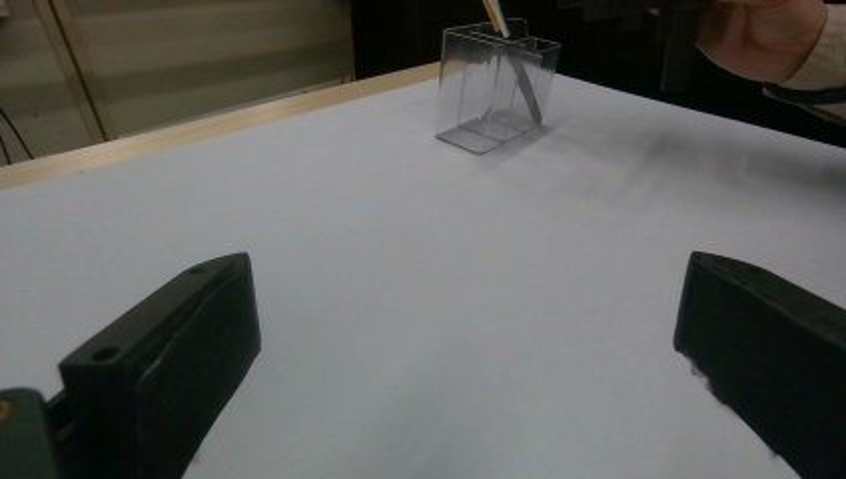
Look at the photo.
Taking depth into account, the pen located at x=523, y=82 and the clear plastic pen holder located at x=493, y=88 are 0.05 meters apart.
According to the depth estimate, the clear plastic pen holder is 0.38 meters from the camera.
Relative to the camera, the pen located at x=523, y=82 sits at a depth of 0.41 meters.
